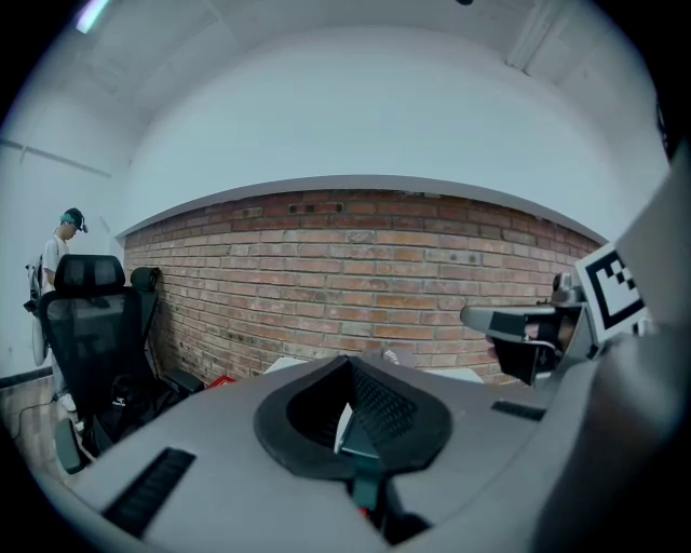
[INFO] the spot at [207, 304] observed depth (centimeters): 71.4
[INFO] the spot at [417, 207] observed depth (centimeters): 56.7
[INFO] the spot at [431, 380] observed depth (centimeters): 7.0
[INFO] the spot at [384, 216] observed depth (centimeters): 58.5
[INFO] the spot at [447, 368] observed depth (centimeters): 55.3
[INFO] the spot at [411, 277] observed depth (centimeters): 57.4
